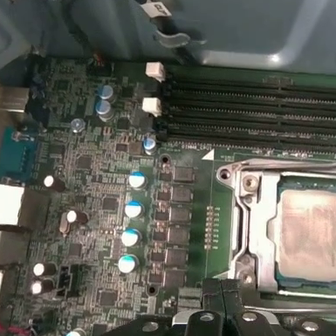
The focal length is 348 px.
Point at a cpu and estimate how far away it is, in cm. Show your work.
Location: (317, 230)
Opposite edges: (313, 189), (313, 281)
Size in the image = 281 - 189 = 92 px
True size: about 4.4 cm
Distance = focal length * true size / size in the image = 348 * 4.4 / 92 = 16.6 cm
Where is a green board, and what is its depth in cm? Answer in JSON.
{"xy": [96, 201], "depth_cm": 17.9}
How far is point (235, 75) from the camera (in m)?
0.197
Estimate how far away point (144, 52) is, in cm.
19.2
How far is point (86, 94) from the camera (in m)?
0.193
